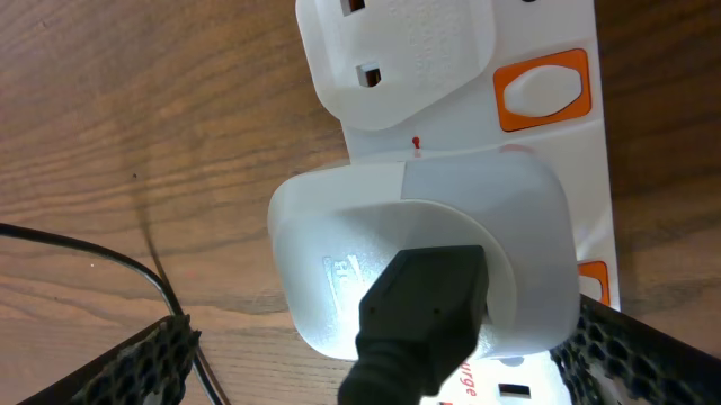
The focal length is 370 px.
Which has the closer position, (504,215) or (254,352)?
(504,215)

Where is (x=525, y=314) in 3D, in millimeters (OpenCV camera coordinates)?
(32, 21, 69)

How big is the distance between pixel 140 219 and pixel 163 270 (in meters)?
0.031

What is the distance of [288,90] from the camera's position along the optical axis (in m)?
0.141

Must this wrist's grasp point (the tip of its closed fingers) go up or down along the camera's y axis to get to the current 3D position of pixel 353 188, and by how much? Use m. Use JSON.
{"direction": "up", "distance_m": 0.038}

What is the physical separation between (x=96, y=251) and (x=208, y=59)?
11.0 centimetres

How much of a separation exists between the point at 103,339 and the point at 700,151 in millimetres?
329

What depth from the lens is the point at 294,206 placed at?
86mm

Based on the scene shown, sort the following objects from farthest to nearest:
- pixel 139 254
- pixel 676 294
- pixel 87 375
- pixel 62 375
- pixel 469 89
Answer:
pixel 62 375 > pixel 139 254 > pixel 676 294 > pixel 469 89 > pixel 87 375

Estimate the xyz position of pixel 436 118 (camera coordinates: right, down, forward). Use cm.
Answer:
(2.1, -2.2, 9.6)

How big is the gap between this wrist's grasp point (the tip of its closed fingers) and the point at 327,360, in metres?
0.093

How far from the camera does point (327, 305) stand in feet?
0.298

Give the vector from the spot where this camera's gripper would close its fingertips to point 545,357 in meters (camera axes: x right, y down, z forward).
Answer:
(0.057, 0.013, 0.015)

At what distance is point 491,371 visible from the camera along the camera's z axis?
4.61 inches

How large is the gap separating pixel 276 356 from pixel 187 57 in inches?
5.86

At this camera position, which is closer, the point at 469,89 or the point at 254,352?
the point at 469,89

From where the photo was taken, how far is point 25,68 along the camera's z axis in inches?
7.68

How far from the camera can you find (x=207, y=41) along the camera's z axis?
148 millimetres

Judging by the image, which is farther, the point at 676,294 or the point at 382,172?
the point at 676,294

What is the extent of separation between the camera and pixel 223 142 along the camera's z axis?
16.0cm

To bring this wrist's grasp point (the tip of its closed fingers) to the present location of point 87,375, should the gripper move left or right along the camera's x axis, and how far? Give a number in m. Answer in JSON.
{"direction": "left", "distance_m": 0.049}

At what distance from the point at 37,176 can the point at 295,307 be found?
223mm

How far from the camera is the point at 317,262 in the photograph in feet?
0.288

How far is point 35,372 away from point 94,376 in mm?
355

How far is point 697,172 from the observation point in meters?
0.101

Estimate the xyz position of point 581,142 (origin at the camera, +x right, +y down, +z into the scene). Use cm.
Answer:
(5.6, -1.5, 9.0)

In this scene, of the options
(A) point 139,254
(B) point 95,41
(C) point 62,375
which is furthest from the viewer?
(C) point 62,375
